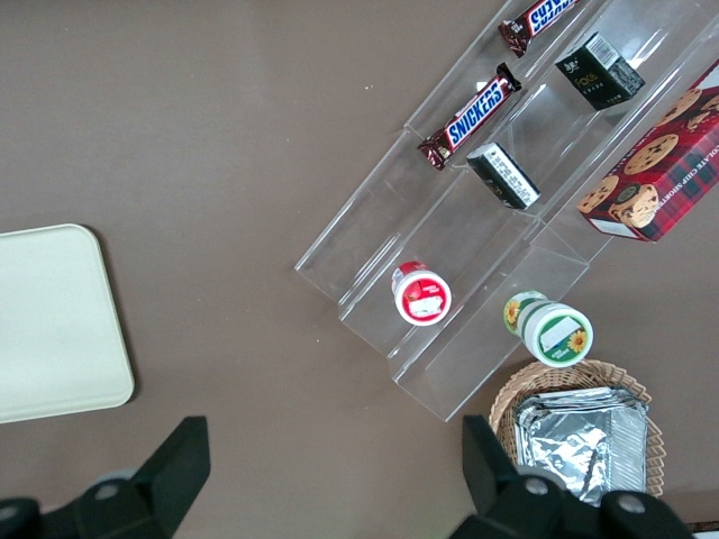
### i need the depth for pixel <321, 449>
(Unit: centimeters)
Around 66 cm.

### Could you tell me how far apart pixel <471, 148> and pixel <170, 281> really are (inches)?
Around 17 in.

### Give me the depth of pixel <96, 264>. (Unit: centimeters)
Around 60 cm.

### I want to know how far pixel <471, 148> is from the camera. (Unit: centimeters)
Around 57 cm.

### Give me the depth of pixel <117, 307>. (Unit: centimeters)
Around 61 cm.

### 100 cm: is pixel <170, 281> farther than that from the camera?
No.

